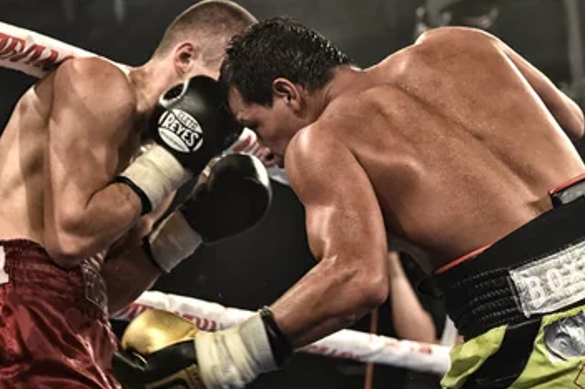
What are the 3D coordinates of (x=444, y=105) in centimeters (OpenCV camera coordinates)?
(23, -14, 180)

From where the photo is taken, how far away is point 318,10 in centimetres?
644

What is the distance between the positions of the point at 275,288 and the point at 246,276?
0.24 meters

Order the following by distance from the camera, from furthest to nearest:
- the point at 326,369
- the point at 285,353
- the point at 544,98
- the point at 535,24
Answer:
the point at 535,24 → the point at 326,369 → the point at 544,98 → the point at 285,353

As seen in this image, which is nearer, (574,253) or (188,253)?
(574,253)

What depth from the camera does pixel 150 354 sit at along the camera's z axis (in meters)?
1.72

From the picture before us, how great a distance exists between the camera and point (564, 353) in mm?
1650

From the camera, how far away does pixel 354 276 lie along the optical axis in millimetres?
1634

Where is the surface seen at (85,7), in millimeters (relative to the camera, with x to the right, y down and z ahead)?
(-1060, -959, 5886)

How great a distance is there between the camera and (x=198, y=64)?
2.19 metres

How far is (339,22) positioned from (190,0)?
85cm

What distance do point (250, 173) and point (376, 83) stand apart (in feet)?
1.30

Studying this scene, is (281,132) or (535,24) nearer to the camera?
(281,132)

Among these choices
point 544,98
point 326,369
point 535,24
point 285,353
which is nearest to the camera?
point 285,353

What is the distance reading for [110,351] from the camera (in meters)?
1.91

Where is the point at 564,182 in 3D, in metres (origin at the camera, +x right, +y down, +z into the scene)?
(0.40, -0.02, 1.75)

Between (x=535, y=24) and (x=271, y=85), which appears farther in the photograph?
(x=535, y=24)

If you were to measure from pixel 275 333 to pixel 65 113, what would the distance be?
539mm

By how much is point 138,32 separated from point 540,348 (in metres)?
4.89

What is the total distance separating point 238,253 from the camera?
13.4 ft

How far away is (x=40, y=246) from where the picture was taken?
1855mm

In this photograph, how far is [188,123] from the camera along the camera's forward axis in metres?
1.93

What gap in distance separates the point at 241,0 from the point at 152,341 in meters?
4.68
